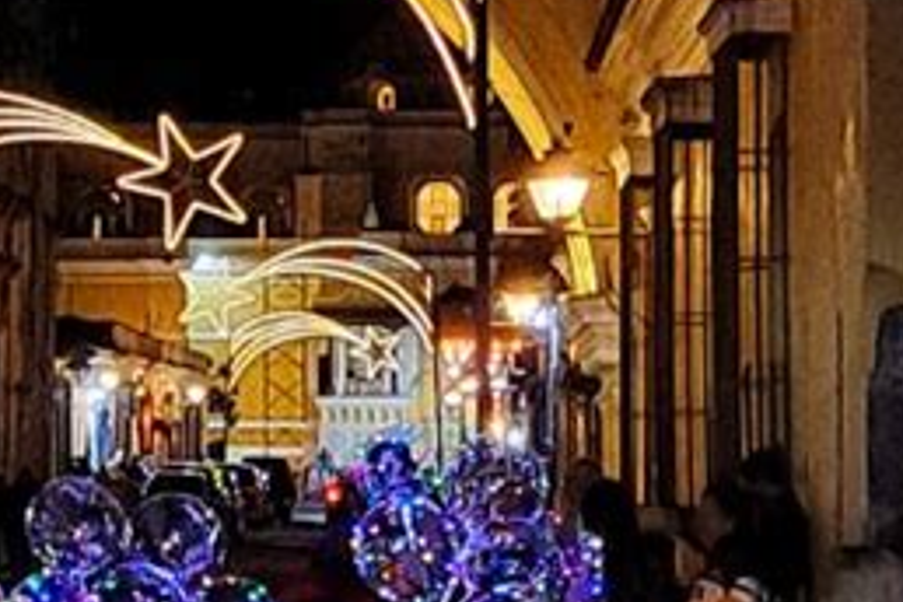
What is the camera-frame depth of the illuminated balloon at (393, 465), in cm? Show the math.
Opposite edges: (386, 437), (386, 499)
True size across the line of sight ≈ 31.9 cm
Size in the image = 499 - 437 = 62 px
Focal length ≈ 4440 px
Distance = focal length × true size / size in the image = 4440 × 31.9 / 62 = 2284.5 cm
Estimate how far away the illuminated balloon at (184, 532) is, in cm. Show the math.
Opposite edges: (133, 535), (225, 536)
True size across the line of sight ≈ 33.4 cm
Size in the image = √((225 - 133)² + (536 - 535)²) = 92 px
Distance = focal length × true size / size in the image = 4440 × 33.4 / 92 = 1611.9 cm
